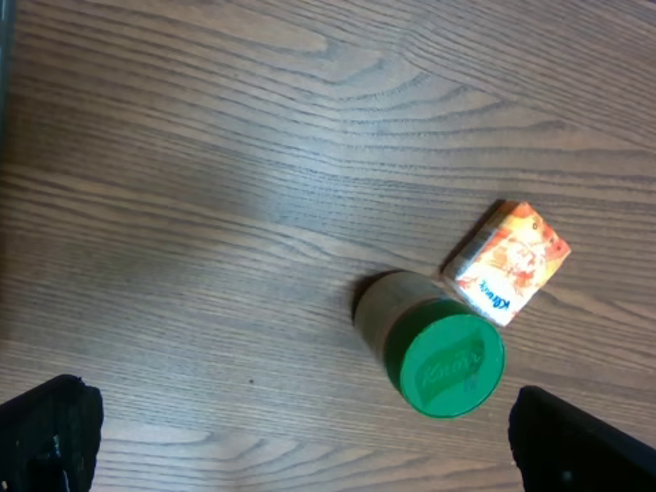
From the viewpoint of this photo, the spot at pixel <640, 261> is 38.0 centimetres away.
From the viewpoint of this photo, the spot at pixel <484, 455> is 38.9 centimetres away.
From the viewpoint of this photo, the spot at pixel <614, 155> is 34.9 centimetres away.
From the viewpoint of this photo, the spot at pixel <392, 377> is 25.9 centimetres away.
